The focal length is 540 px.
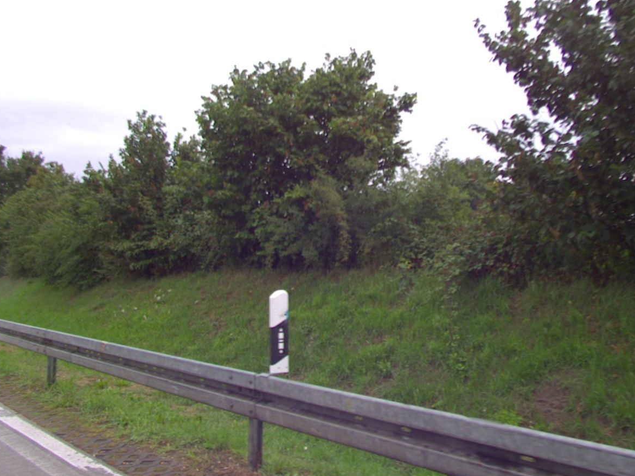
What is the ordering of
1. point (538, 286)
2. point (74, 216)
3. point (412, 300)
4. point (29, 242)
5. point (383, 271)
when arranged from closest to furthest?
point (538, 286) → point (412, 300) → point (383, 271) → point (74, 216) → point (29, 242)

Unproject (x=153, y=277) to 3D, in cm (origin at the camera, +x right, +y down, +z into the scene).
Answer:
(-436, 103, 1435)

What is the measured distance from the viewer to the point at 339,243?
31.5 feet

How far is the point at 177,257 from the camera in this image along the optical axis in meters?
13.9

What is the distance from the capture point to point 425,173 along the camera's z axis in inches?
383

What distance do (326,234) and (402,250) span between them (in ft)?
4.60

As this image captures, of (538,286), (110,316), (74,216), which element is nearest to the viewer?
(538,286)

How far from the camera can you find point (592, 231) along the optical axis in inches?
249

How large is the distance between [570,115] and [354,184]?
446 cm

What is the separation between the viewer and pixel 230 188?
10.9 m

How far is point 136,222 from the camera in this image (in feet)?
46.9

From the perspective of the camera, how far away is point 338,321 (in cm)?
784

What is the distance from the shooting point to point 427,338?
6.68m

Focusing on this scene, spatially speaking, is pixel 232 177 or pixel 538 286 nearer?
pixel 538 286

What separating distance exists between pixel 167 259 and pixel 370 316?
25.6 ft

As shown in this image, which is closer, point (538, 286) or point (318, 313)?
point (538, 286)

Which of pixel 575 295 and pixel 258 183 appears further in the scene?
pixel 258 183

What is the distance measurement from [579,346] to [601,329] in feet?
1.37

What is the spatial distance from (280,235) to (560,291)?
4.49 metres

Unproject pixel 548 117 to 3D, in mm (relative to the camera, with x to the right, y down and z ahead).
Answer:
(2471, -1254, 5814)

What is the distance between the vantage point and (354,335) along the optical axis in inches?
289

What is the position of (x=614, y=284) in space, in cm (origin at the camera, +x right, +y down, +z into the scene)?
(351, 54, 635)

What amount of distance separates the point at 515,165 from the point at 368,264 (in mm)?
3967
